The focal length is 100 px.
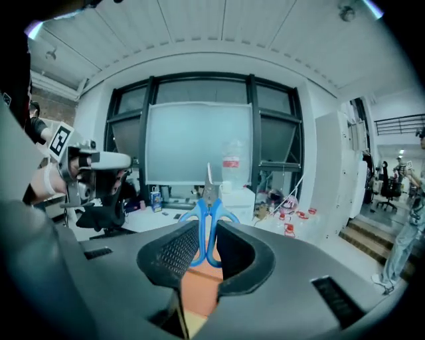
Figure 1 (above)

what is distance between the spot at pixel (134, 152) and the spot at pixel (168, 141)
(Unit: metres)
0.75 m

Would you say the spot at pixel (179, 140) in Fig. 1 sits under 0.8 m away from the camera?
No

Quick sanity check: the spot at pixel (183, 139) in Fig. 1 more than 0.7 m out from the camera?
Yes

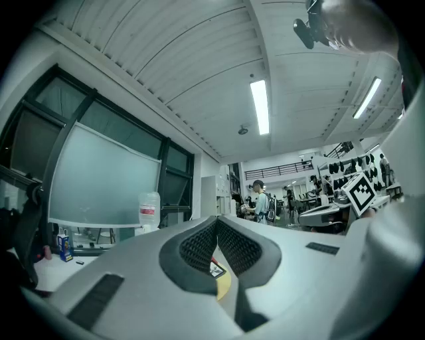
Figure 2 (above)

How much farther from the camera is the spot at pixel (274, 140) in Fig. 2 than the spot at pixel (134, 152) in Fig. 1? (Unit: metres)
0.98 m

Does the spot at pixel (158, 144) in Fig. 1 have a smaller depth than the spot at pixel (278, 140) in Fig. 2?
Yes

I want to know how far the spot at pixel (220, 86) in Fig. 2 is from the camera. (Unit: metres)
1.32 m

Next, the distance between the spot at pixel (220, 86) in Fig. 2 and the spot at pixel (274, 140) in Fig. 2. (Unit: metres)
2.02 m

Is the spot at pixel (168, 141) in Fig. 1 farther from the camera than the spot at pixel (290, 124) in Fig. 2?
No

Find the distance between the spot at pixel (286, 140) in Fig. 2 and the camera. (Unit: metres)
2.58 m

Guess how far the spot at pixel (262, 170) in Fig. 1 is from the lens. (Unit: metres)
1.37 m

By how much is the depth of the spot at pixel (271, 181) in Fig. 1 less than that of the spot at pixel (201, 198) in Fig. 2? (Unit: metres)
0.51 m

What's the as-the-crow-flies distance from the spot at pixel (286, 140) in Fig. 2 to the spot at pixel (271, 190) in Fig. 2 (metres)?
3.22 m

